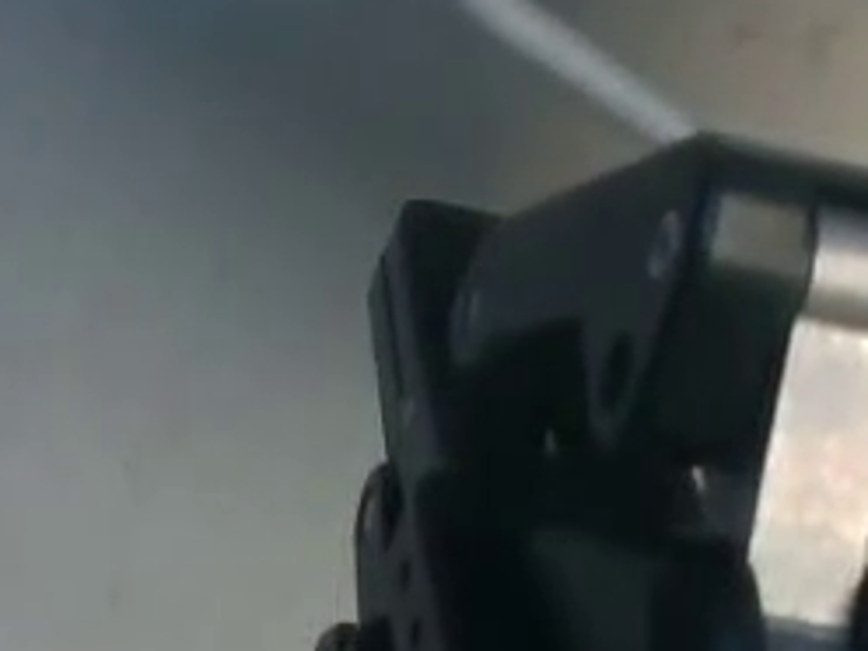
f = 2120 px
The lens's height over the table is 463 millimetres.
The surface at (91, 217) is 0 millimetres above the table.
